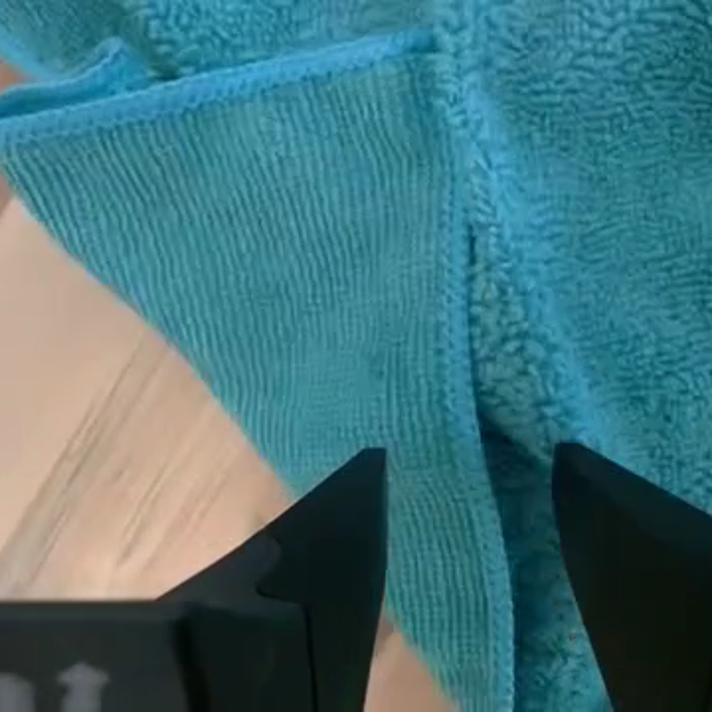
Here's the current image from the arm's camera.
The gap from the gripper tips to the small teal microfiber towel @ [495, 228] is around 5 centimeters.
